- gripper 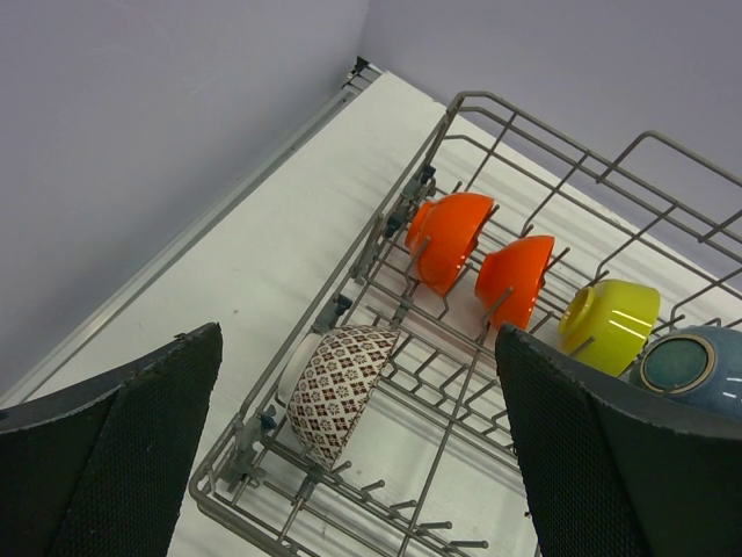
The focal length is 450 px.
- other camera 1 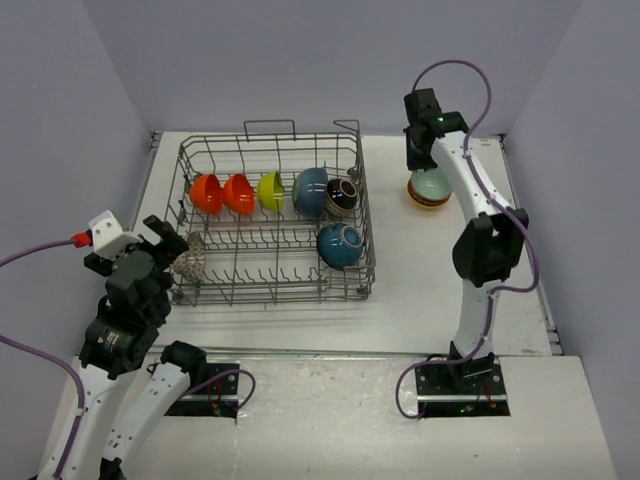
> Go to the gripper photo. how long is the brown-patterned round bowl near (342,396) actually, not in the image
9.5 centimeters
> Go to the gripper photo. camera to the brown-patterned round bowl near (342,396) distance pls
28.8 centimeters
